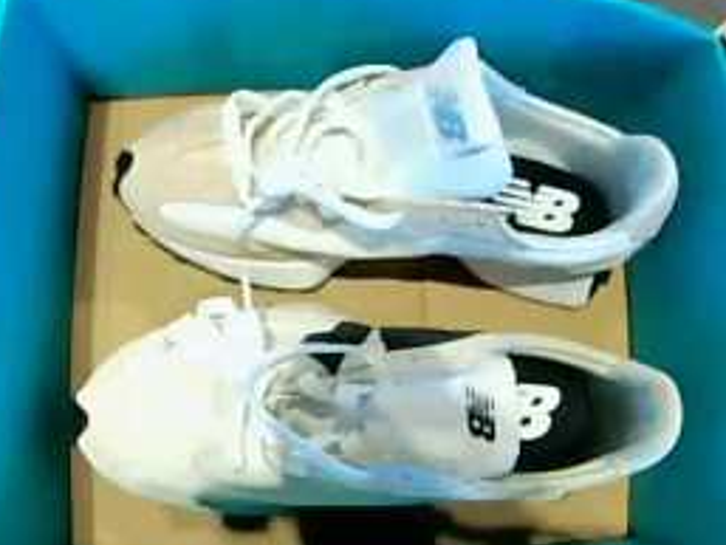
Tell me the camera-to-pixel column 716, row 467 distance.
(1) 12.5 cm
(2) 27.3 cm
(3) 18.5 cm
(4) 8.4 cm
(2) 27.3 cm

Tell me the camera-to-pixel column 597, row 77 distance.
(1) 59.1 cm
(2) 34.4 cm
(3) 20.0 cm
(2) 34.4 cm

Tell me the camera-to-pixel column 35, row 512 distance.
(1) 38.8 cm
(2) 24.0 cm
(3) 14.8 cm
(2) 24.0 cm

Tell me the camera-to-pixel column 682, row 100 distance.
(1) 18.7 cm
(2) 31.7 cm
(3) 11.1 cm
(2) 31.7 cm

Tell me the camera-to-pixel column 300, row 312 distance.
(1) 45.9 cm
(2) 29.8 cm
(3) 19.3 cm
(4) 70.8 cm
(2) 29.8 cm

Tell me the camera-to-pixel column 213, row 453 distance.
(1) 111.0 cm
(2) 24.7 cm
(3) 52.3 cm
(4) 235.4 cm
(2) 24.7 cm

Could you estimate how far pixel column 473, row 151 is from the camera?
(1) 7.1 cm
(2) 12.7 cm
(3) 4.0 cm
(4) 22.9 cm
(4) 22.9 cm

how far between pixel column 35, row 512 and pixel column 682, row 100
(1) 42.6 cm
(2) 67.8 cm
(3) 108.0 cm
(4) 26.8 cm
(1) 42.6 cm

